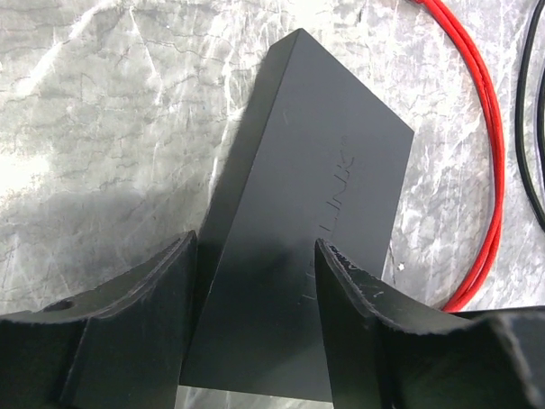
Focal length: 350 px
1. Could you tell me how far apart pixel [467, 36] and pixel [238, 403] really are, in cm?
About 32.4 cm
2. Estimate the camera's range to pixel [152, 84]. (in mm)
About 151 mm
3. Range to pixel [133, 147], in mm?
About 146 mm
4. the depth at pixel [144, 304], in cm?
About 8.5 cm
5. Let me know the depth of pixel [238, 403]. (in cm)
About 16.9 cm
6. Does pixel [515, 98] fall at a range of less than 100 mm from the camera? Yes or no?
No
